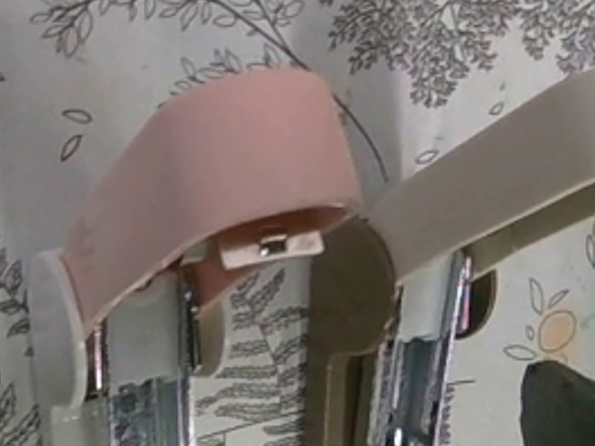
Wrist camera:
Q: For this image, determine the depth of pixel <406, 88>. Reply in plain English.
A: Pixel <406, 88> sits about 18.4 cm away.
Q: What is the true 3D distance from pixel <197, 66> to pixel <309, 442>? Reply in plain English.
A: Around 8.2 cm.
Q: Which is at less depth: pixel <59, 48> or pixel <86, 253>? Reply in plain English.
A: Pixel <86, 253>, I think.
Q: what is distance of pixel <197, 66> to the camera
Reply in plain English.
A: 15.9 cm from the camera.
Q: Give the depth of pixel <309, 442> relative to the camera. Reply in plain English.
A: I'd estimate 18.5 cm.
Q: Depth estimate for pixel <100, 262>, please. Reply in plain English.
A: Roughly 11.9 cm from the viewpoint.
Q: How much distance separates the camera from pixel <129, 260>? Reply in plain English.
A: 11.1 cm from the camera.
Q: How far does pixel <100, 262> sit from pixel <59, 48>? Reply in plain English.
A: Straight line: 4.6 cm.
